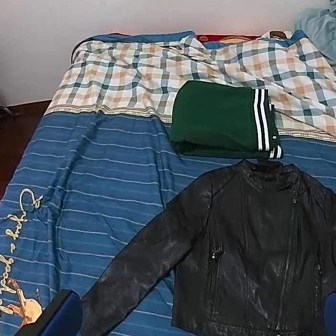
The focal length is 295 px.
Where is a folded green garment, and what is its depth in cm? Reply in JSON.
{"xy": [224, 119], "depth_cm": 83.7}
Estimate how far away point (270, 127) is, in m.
0.841
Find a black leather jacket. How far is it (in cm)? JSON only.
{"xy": [262, 249], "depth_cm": 70.9}
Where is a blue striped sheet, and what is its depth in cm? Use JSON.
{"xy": [113, 177], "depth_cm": 83.9}
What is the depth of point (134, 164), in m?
0.858
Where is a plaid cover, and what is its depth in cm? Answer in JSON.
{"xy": [132, 75], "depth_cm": 106.2}
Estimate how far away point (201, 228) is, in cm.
74.6
